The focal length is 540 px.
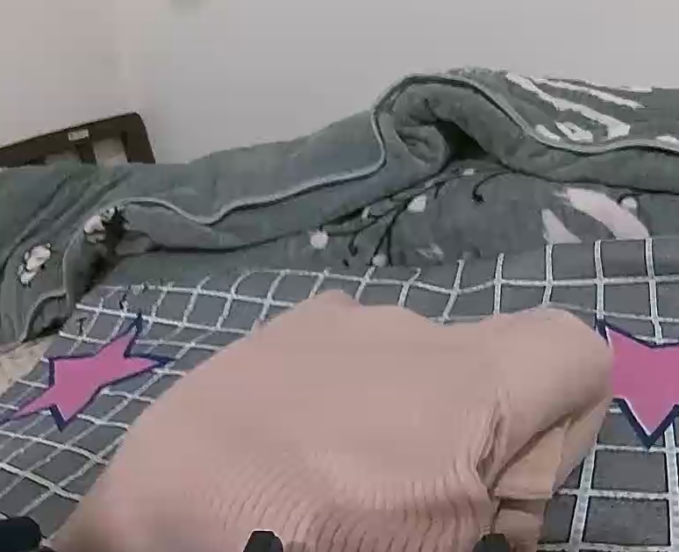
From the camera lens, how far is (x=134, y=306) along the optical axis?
55.8 centimetres

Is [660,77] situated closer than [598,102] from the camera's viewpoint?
No

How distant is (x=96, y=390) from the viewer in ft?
1.430

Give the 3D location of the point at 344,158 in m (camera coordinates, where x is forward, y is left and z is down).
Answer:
(0.585, -0.004, -0.130)

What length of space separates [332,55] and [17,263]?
639 millimetres

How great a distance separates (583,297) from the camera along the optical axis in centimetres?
39.2

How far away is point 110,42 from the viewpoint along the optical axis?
46.76 inches

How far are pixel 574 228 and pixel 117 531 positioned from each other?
40.1cm

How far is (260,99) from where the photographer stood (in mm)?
1063

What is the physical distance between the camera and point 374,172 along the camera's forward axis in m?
0.545

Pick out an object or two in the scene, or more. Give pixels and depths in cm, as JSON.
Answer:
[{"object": "rumpled grey-green quilt", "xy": [544, 164], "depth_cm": 46.0}]

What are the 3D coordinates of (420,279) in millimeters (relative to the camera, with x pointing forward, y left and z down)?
(486, -73, 2)

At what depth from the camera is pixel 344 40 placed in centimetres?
92.9

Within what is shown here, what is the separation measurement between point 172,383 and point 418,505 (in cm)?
32.6

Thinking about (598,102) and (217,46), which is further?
(217,46)

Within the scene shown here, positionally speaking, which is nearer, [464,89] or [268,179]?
[464,89]

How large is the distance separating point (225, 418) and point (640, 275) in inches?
13.08

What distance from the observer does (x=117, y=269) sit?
2.170 ft
